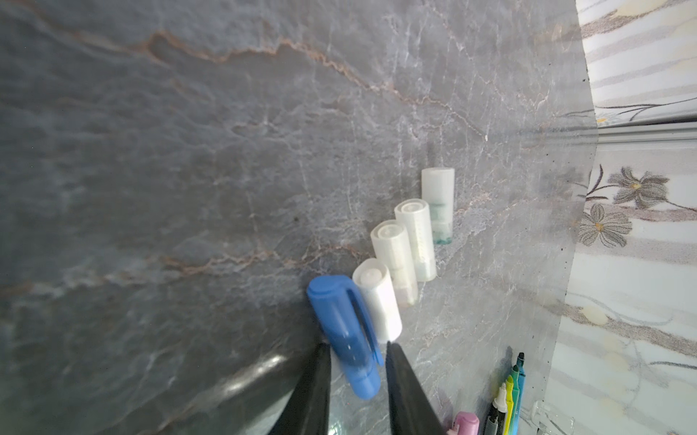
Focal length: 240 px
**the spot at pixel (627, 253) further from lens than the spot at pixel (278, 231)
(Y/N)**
Y

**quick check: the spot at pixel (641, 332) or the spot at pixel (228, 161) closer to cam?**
The spot at pixel (228, 161)

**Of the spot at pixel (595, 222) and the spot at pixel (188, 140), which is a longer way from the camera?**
The spot at pixel (595, 222)

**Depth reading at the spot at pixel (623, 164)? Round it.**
0.57 m

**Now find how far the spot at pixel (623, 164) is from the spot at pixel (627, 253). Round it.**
0.20 m

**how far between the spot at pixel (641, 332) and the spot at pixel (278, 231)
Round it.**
0.84 m

